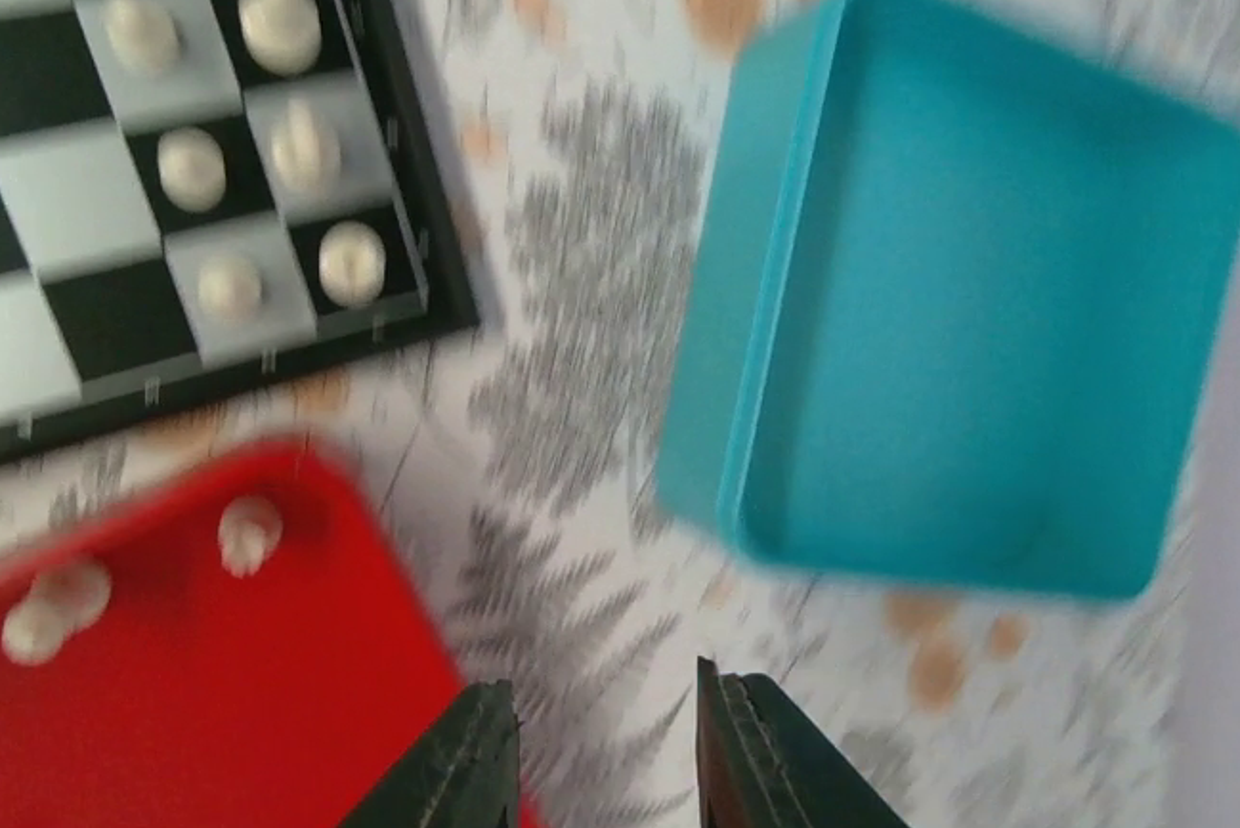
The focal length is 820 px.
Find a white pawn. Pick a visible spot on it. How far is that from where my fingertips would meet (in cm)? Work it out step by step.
Where the fingertips would meet: pixel (625, 725), depth ≈ 9.5 cm
White pawn: pixel (281, 33), depth ≈ 21.5 cm
Ahead = object depth − fingertip depth = 21.5 − 9.5 = 12.0 cm
Right of the fingertips ≈ -8.8 cm
Down from the fingertips ≈ -13.9 cm
Total distance = √(ahead² + right² + down²) = √(12.0² + (-8.8)² + (-13.9)²) = 20.4 cm
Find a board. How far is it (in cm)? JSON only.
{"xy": [6, 329], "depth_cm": 21.1}
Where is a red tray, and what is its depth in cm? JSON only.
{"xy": [163, 760], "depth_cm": 24.9}
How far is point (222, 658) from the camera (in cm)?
25.1
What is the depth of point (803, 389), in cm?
30.8
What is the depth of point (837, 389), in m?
0.31
